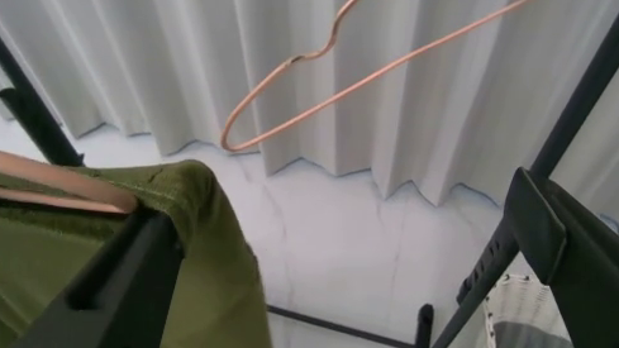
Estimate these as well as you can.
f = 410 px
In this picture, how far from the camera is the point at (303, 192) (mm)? approx. 1429 millimetres
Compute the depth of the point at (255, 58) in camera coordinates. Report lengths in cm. approx. 117 centimetres
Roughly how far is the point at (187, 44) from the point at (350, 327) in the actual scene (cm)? approx. 95 centimetres
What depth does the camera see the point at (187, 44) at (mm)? approx. 1228 millimetres
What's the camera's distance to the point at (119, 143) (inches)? approx. 63 inches
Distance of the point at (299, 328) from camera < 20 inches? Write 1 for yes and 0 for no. 0
